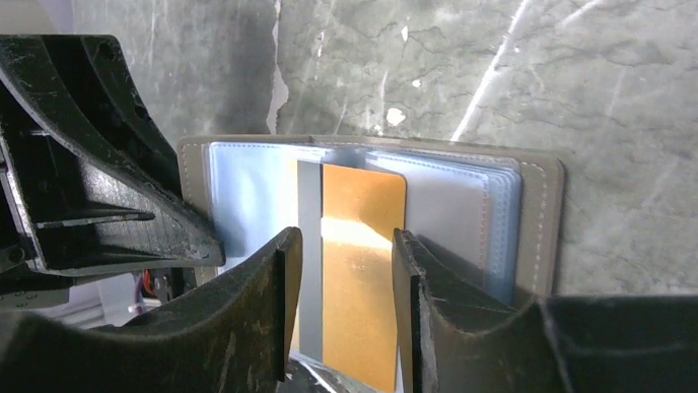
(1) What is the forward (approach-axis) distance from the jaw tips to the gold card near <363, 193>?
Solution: Approx. 1.7 cm
